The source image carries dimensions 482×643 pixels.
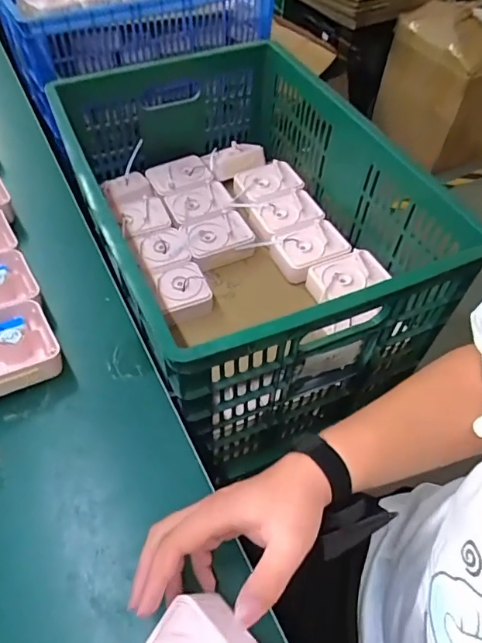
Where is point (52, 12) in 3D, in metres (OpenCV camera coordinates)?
(-0.413, -0.671, 1.034)

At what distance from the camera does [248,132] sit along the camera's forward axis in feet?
3.748

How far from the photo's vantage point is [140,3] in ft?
3.566

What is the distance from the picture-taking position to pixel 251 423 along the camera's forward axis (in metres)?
0.730

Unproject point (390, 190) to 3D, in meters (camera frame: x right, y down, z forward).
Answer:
(0.239, -0.208, 0.767)

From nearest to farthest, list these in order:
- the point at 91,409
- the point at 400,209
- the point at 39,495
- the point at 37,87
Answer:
the point at 39,495, the point at 91,409, the point at 400,209, the point at 37,87

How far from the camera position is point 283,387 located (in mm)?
656

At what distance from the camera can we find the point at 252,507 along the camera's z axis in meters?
0.370

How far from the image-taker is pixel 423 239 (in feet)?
2.470

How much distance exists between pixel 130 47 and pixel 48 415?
3.190 feet

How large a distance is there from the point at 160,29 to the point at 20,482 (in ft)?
3.578

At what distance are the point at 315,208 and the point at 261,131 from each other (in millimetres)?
332

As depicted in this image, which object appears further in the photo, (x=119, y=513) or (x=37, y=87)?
(x=37, y=87)

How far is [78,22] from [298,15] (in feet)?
4.462

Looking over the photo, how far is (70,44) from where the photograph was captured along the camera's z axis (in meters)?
1.064

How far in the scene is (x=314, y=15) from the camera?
2.009 m

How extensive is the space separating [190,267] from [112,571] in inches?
20.40

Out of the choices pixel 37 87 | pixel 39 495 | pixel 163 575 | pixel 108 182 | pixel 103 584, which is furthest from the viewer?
pixel 37 87

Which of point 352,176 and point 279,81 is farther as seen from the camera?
point 279,81

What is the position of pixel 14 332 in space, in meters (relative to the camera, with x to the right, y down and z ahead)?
(-0.266, 0.013, 0.539)

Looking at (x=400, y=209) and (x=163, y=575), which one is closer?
(x=163, y=575)

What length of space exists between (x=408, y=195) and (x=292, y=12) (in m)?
1.719

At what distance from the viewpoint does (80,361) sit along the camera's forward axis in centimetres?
56.4
